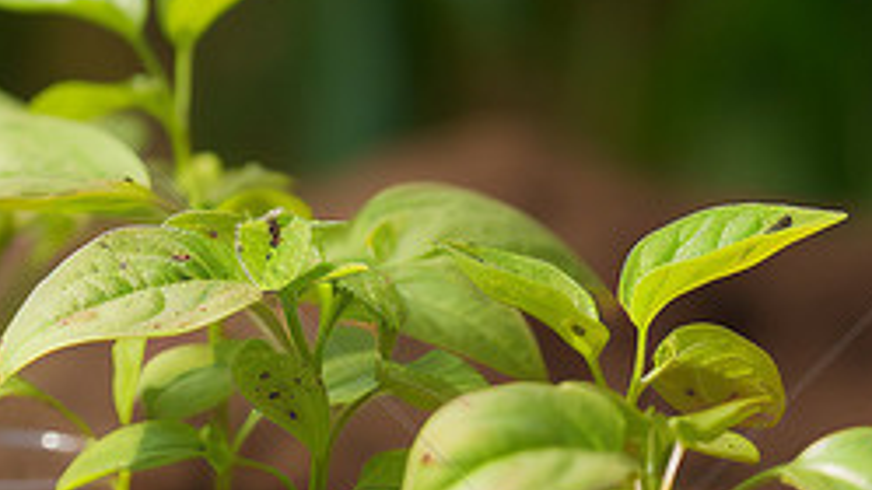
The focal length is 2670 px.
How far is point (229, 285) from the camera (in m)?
0.45
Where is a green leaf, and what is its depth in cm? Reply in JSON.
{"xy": [446, 222], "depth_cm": 50.1}
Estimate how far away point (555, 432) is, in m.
0.42
